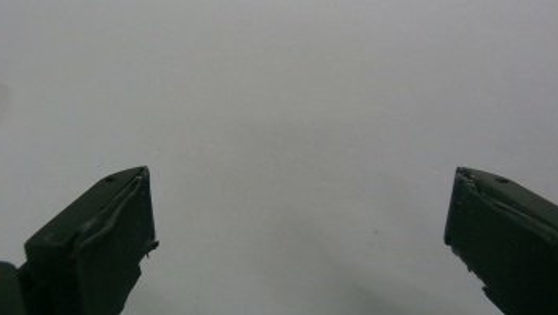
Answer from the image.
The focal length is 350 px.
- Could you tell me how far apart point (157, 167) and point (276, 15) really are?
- 14.1 centimeters
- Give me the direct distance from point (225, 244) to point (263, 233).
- 1.6 centimeters
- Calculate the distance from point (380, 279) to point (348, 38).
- 15.1 centimeters
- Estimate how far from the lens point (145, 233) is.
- 8.6 centimeters
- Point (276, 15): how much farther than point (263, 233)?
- 9.8 centimeters
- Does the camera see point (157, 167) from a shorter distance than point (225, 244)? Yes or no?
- No
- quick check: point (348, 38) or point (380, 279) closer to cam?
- Point (380, 279)
